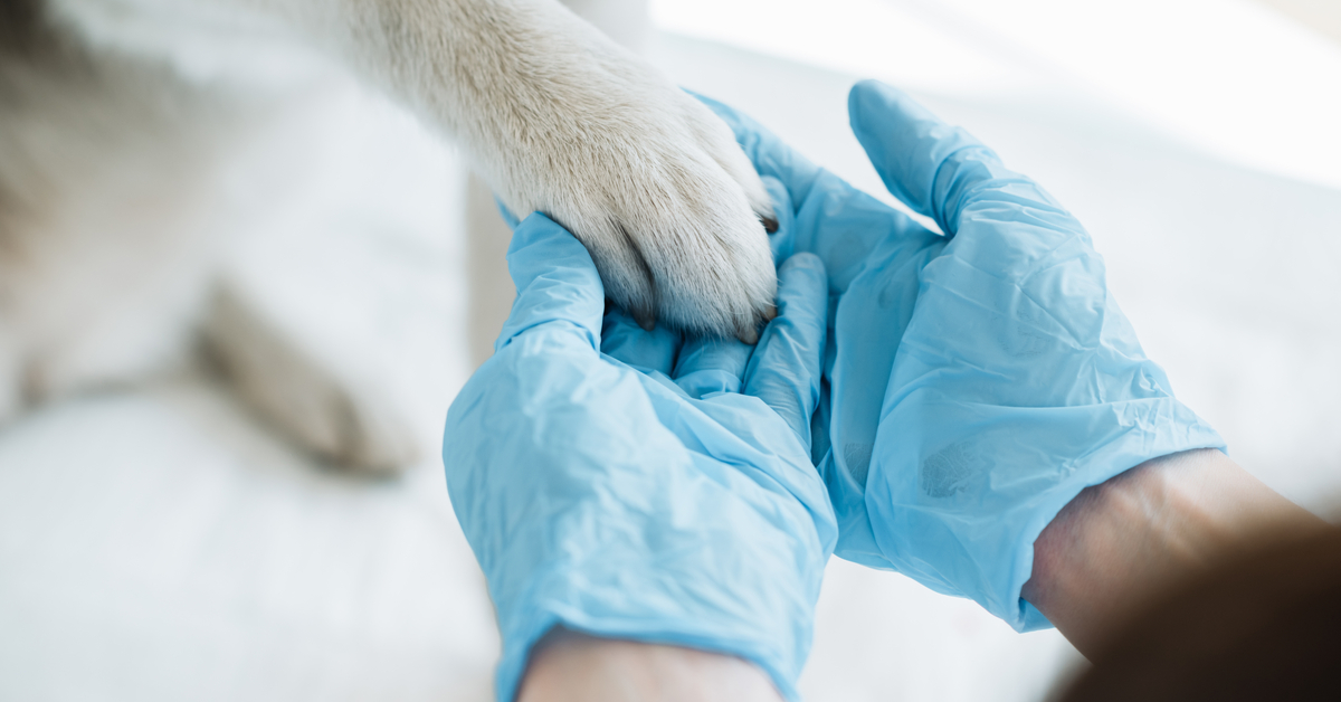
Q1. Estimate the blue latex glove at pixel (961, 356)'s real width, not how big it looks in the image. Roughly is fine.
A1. 0.09 m.

